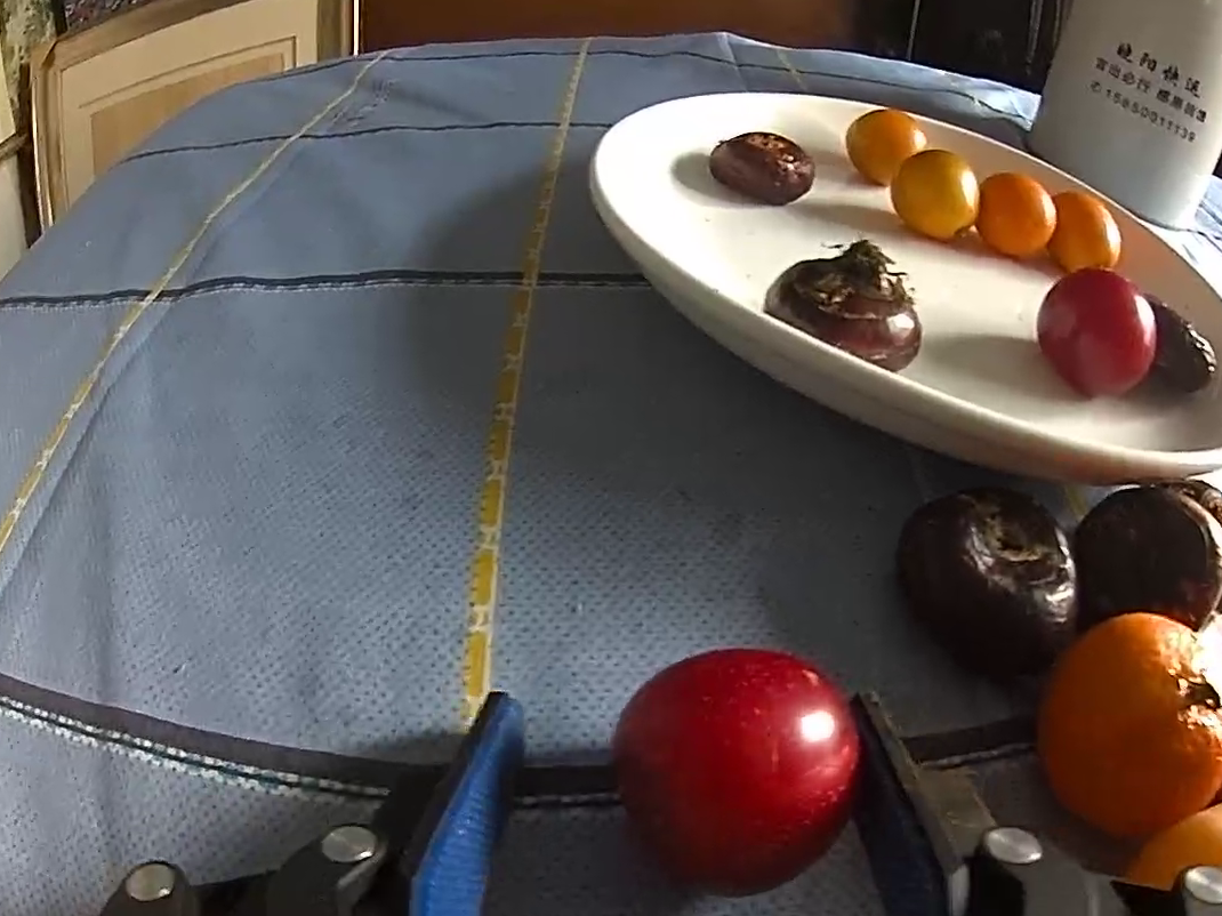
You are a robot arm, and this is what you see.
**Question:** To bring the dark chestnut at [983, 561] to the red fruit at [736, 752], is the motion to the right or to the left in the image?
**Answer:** left

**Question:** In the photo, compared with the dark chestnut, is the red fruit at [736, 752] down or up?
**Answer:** down

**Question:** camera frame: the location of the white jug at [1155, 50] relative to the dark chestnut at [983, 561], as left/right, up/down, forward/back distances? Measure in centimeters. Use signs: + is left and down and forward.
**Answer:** (-23.9, -31.4, 14.9)

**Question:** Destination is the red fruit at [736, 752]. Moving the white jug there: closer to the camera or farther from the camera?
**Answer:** closer

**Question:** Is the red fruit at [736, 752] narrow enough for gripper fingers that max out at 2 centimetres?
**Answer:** No.

